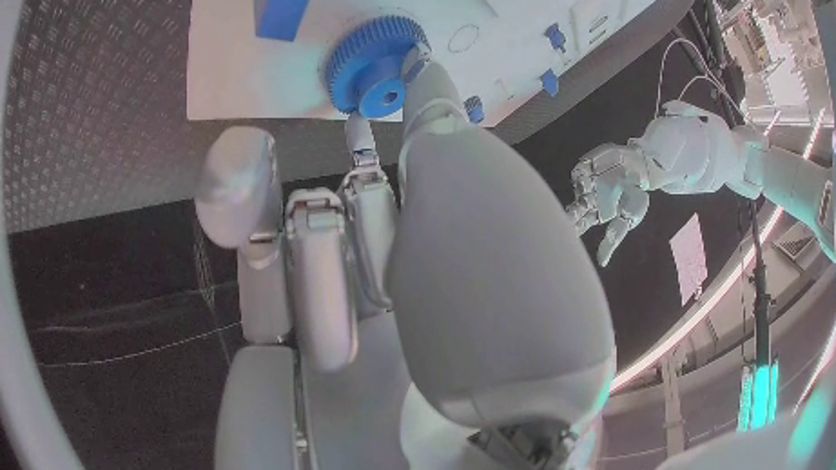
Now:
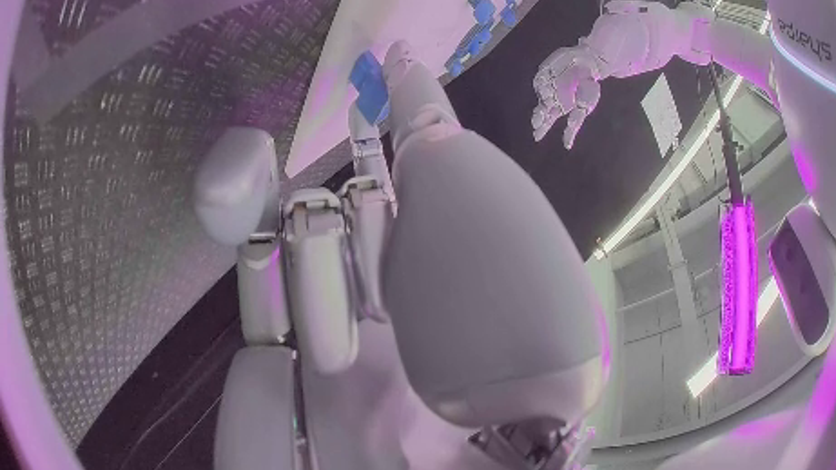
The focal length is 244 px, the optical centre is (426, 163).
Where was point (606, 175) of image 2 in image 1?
[620, 312]
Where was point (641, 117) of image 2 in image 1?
[667, 257]
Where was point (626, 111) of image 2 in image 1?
[653, 248]
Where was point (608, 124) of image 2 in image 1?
[632, 257]
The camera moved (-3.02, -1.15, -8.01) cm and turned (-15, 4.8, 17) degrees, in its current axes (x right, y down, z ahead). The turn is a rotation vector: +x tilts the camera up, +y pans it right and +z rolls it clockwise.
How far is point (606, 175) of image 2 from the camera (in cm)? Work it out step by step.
Same point in image 1: (620, 312)
Lens distortion: too large to triangulate
Estimated depth ~ 104.7 cm
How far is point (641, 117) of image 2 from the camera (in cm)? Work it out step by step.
Same point in image 1: (667, 257)
Lens distortion: too large to triangulate
Estimated depth ~ 95.6 cm
